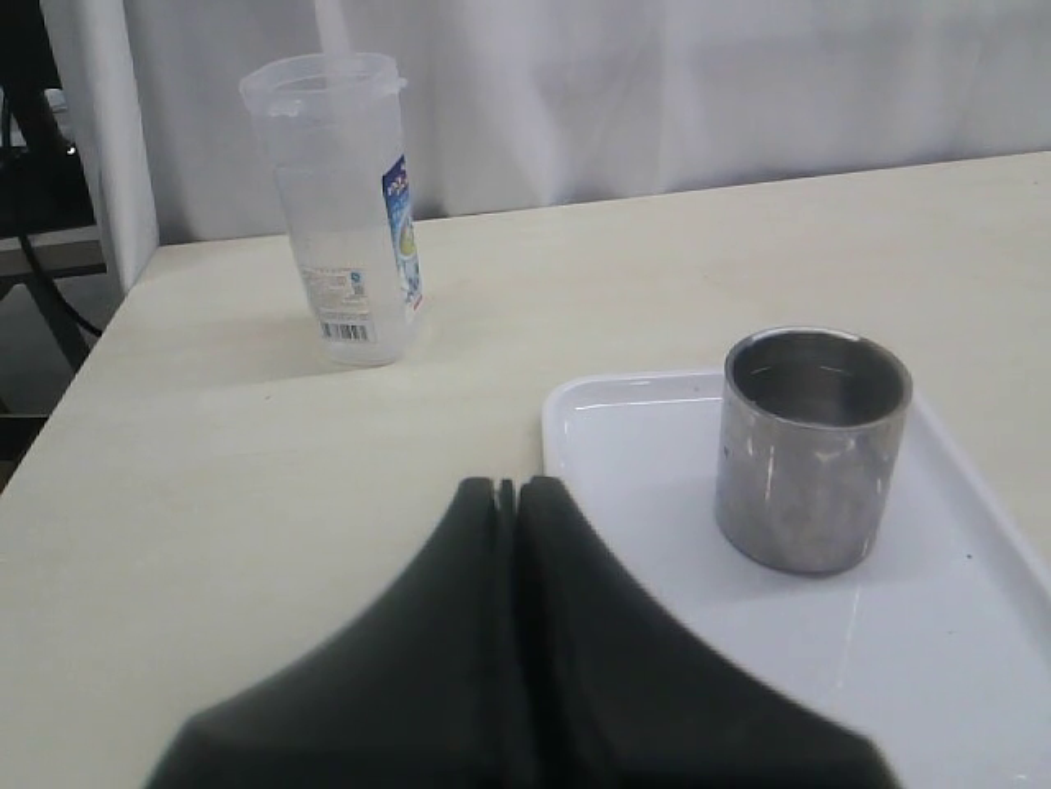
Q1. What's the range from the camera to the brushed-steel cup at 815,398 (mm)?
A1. 354 millimeters

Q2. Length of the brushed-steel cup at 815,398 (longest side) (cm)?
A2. 10.3 centimeters

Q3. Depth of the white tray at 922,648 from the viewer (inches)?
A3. 12.1 inches

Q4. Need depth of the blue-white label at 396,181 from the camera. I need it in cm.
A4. 45.3 centimeters

